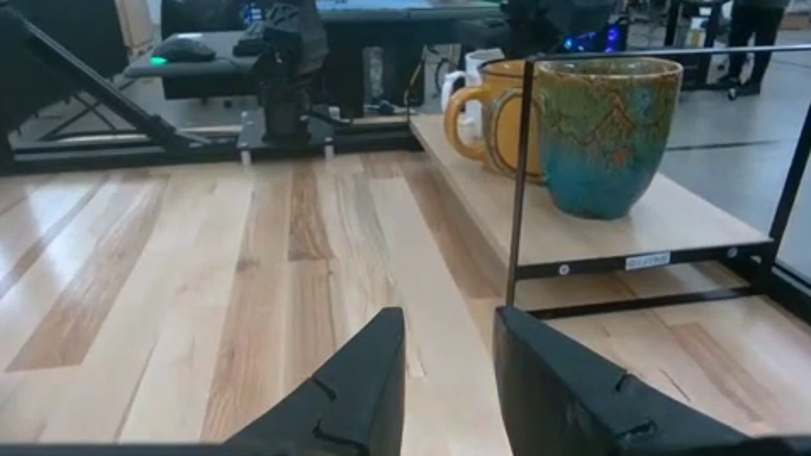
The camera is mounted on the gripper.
[request] Is the speckled olive-and-teal glazed mug @ (606,99) narrow enough to fit between gripper fingers opened all the way to 21 centimetres? Yes or no?
[reply] Yes
[request] Horizontal position check: is the speckled olive-and-teal glazed mug @ (606,99) right or left of the white mug @ (470,124) in the image?
[reply] right
[request] the move from the black frame bar @ (760,251) to the speckled olive-and-teal glazed mug @ (606,99) in camera left/right, up/down, forward/back? Measure in cm. Count left and up and forward as positive.
[reply] (13, 11, -3)
